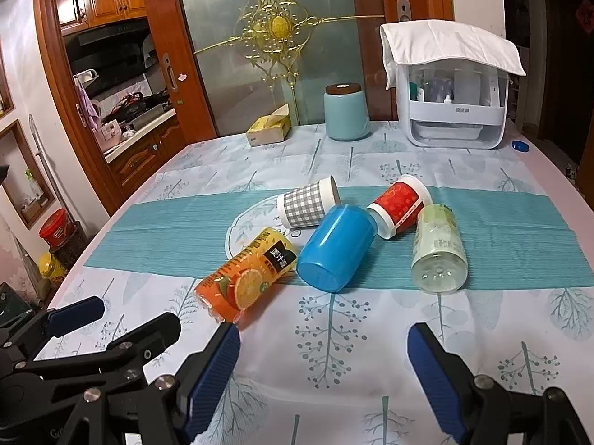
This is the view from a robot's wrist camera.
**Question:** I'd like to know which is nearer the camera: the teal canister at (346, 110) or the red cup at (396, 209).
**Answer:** The red cup is closest.

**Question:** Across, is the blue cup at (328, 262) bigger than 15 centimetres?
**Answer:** No.

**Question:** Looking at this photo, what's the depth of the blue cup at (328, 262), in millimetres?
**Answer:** 299 millimetres from the camera.

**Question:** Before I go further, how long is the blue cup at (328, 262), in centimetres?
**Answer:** It's about 11.4 centimetres long.

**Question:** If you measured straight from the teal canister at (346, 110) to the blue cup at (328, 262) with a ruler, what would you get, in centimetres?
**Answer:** Around 45.6 centimetres, point to point.

